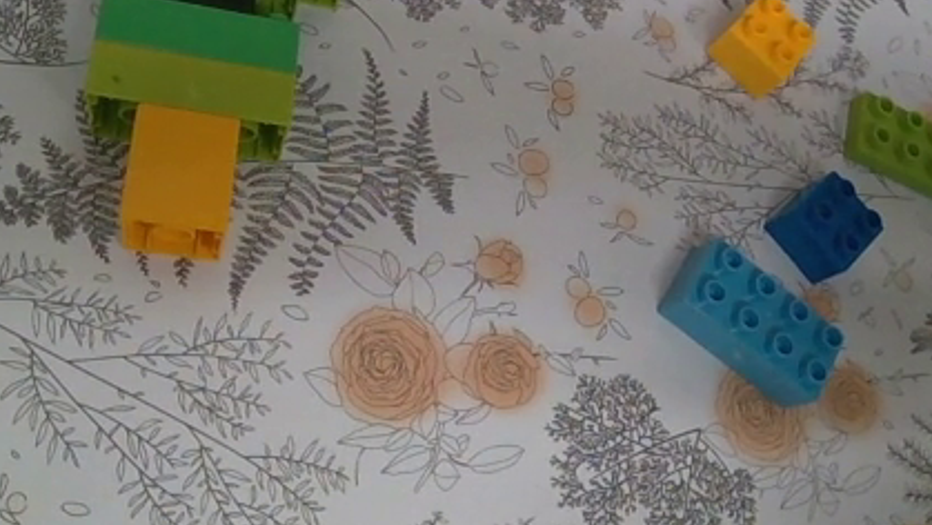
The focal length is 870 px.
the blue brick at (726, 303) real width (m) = 0.03
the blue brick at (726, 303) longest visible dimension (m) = 0.07
